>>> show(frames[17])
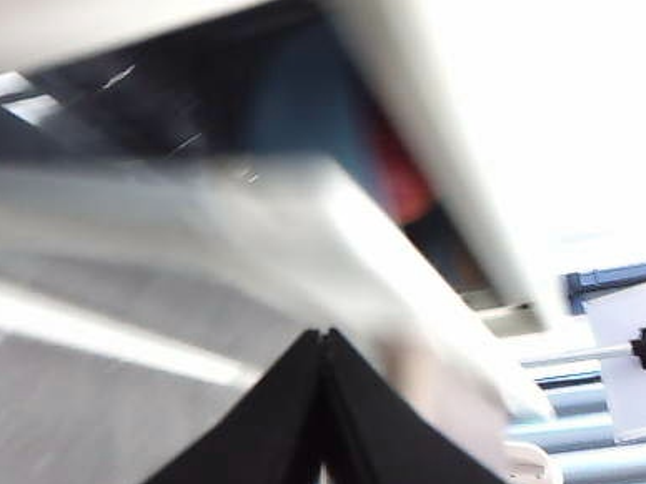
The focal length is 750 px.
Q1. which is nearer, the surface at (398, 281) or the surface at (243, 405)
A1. surface at (243, 405)

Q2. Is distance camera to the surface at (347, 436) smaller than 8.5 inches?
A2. Yes.

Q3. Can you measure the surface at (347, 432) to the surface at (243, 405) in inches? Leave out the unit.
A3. 0.6

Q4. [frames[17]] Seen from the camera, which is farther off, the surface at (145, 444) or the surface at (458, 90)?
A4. surface at (145, 444)

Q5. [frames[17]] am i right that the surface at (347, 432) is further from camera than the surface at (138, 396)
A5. No.

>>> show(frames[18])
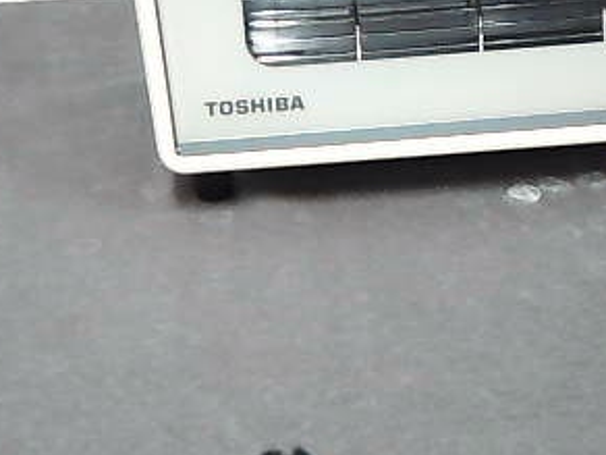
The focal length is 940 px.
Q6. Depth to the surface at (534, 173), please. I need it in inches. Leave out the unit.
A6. 17.7

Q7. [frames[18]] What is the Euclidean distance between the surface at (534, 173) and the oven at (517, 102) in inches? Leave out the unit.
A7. 2.1

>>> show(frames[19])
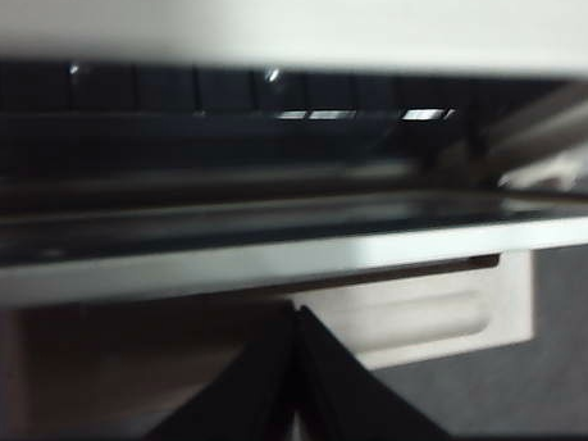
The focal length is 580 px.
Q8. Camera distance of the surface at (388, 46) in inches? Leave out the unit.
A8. 4.7

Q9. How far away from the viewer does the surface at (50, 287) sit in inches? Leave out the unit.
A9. 4.1

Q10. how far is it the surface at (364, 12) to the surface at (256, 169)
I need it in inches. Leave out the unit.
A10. 5.6

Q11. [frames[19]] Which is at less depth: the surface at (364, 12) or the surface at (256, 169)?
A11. surface at (364, 12)

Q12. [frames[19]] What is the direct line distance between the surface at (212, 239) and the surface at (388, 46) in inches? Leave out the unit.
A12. 2.1

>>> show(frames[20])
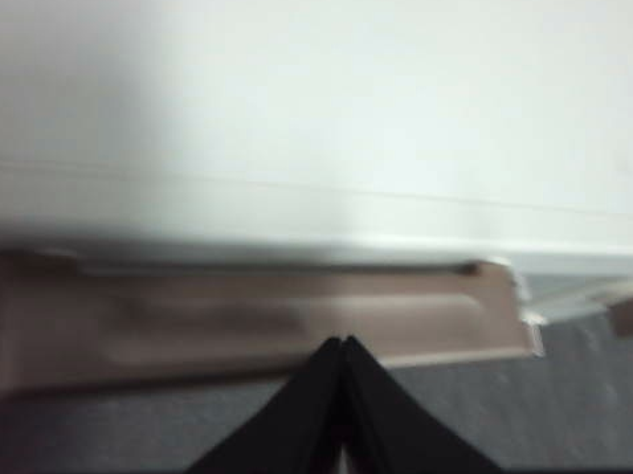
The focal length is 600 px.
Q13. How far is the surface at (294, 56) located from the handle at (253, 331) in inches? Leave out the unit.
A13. 2.8

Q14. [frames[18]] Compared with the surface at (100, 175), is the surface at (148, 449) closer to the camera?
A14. Yes.

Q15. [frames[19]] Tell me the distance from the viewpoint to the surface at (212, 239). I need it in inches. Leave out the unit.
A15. 4.8

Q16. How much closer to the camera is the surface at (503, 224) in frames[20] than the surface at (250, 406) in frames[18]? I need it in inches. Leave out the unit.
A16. 5.6

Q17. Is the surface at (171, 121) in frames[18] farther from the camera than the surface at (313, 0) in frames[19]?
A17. Yes.

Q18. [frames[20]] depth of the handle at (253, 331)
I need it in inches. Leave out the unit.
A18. 5.4

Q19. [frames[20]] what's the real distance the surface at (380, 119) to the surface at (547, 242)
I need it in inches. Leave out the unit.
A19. 2.5

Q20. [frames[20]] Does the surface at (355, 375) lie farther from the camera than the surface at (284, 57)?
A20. No.

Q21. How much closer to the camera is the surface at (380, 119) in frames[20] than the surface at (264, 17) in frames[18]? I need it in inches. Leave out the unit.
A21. 8.7

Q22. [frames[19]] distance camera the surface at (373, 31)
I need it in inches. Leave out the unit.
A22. 4.7

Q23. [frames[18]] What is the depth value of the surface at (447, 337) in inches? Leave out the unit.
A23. 13.5

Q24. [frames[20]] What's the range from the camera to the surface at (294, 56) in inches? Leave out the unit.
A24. 6.2

